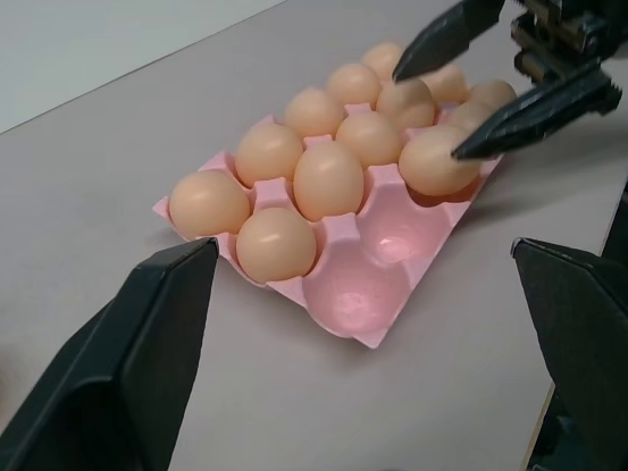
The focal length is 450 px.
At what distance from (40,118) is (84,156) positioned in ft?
0.20

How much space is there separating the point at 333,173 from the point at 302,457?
0.434 feet

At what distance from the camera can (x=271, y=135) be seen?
0.809ft

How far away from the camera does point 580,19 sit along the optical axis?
202 millimetres

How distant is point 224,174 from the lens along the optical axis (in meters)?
0.25

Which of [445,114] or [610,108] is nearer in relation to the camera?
[610,108]

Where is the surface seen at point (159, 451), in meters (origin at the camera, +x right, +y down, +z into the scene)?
(-0.024, 0.034, 0.070)

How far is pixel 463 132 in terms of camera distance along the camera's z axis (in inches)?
9.51

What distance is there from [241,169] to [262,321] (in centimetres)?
8.5

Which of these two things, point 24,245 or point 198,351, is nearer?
point 198,351

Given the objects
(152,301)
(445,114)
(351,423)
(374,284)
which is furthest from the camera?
(445,114)

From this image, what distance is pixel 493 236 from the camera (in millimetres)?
262

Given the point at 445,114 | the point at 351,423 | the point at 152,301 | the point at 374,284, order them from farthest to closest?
the point at 445,114, the point at 374,284, the point at 351,423, the point at 152,301

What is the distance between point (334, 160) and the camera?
232mm

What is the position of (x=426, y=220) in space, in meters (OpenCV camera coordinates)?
(0.060, -0.008, 0.240)

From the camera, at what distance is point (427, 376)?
20.4cm

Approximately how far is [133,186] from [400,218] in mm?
165

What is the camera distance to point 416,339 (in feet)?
0.71

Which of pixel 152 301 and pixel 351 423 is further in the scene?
pixel 351 423

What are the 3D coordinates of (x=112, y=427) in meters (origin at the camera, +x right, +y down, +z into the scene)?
(-0.028, 0.027, 0.062)

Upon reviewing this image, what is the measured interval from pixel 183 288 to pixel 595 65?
211 millimetres

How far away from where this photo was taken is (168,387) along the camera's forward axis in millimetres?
73

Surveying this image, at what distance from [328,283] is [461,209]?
79mm
